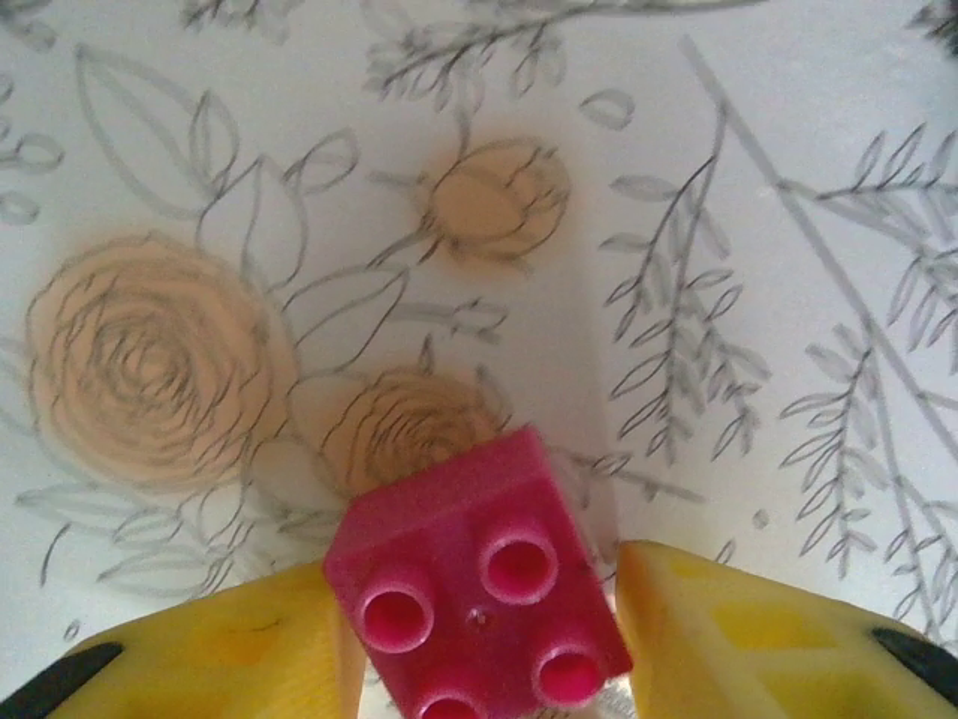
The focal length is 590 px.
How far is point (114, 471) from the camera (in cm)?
9.1
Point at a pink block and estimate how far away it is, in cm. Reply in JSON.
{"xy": [460, 575], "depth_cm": 7.4}
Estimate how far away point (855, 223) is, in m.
0.085
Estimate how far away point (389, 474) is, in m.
0.091
